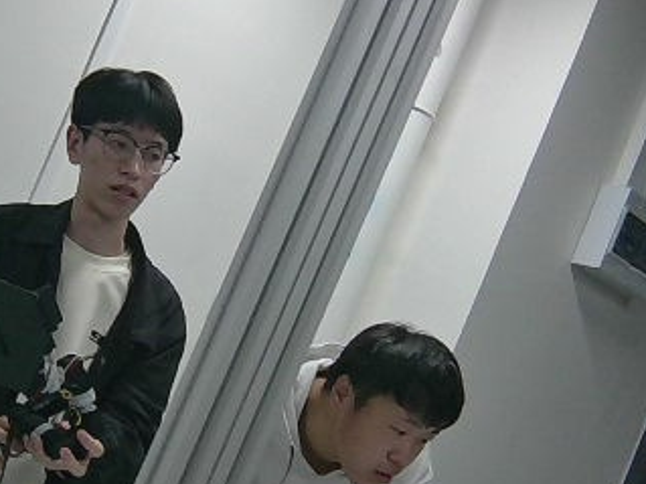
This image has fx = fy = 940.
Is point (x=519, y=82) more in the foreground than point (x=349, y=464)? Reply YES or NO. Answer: NO
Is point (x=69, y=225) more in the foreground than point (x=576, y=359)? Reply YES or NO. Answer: YES
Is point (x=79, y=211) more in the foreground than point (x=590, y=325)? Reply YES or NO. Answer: YES
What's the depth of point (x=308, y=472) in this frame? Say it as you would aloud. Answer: One hundred fifty-two centimetres
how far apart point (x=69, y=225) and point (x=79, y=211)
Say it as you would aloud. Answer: Three centimetres
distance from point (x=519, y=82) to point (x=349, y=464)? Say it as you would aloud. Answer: One hundred fifty-six centimetres
